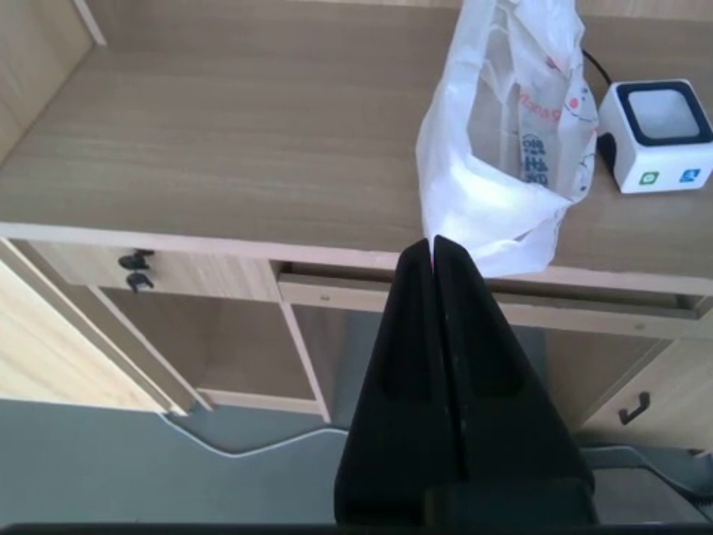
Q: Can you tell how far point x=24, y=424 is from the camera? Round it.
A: 1.15m
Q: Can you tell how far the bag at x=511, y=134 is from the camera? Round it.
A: 0.57m
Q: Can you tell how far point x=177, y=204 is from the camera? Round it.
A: 0.53m
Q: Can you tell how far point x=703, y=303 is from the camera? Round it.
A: 0.54m
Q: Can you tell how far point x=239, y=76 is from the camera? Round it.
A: 0.66m
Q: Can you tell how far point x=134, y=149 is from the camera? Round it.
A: 0.58m
